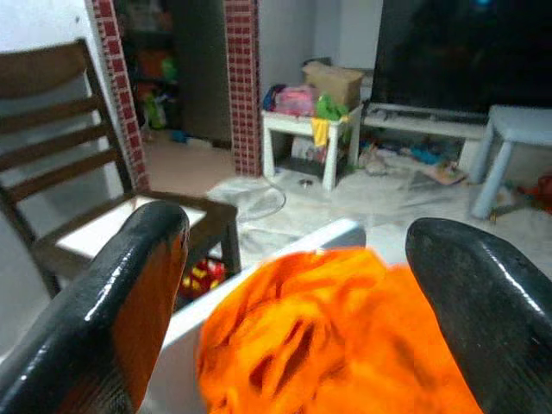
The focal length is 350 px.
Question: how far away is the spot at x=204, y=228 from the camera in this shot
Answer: 930 millimeters or so.

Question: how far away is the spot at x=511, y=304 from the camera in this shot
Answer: 62 millimeters or so.

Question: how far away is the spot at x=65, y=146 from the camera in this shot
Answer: 962 millimeters or so.

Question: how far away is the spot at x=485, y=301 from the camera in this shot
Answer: 68 millimeters or so.

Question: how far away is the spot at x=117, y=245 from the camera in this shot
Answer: 71 millimeters or so.

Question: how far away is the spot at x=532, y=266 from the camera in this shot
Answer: 67 millimeters or so.

